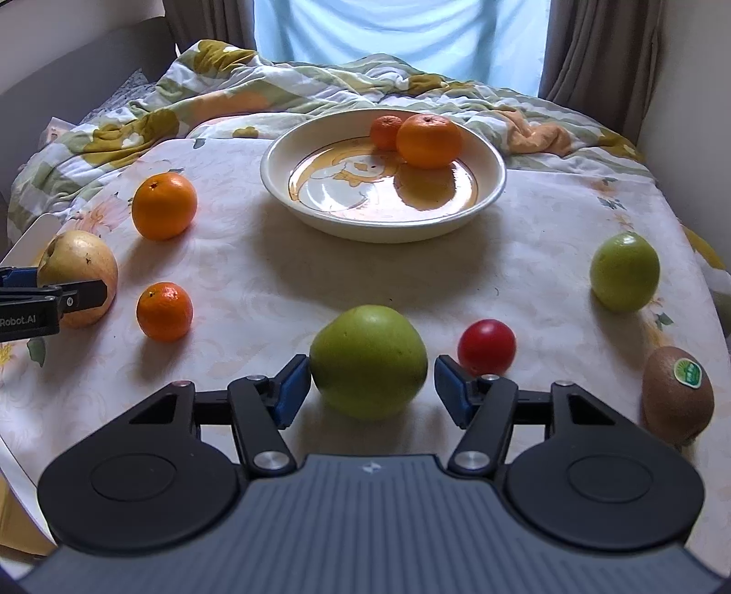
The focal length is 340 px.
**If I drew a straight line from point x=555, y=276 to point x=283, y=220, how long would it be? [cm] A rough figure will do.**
21

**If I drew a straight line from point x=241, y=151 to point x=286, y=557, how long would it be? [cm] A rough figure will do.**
38

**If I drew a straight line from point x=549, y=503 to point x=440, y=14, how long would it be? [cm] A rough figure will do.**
155

